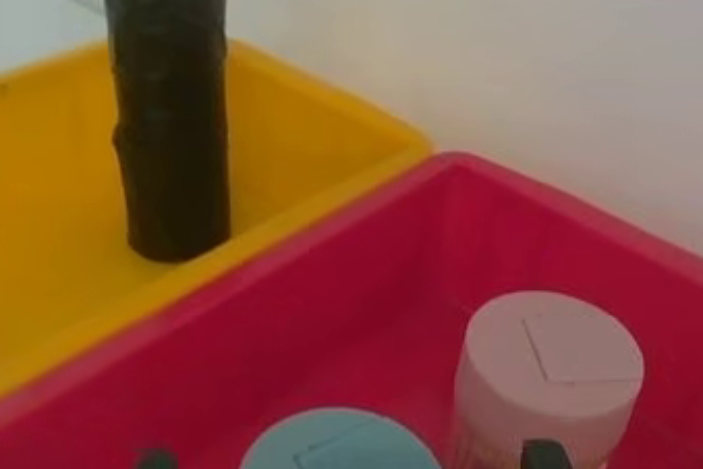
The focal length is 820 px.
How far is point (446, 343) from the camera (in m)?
0.344
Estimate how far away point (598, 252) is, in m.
0.300
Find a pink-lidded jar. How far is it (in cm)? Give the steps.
Location: (548, 364)
Endpoints: (455, 406), (608, 457)
Size in pixels = √((608 − 455)² + (457 − 406)²) = 161 px
Real size ≈ 4.4 cm
Depth = focal length × real size / size in pixels = 820 × 4.4 / 161 = 22.4 cm
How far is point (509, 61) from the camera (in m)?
0.384
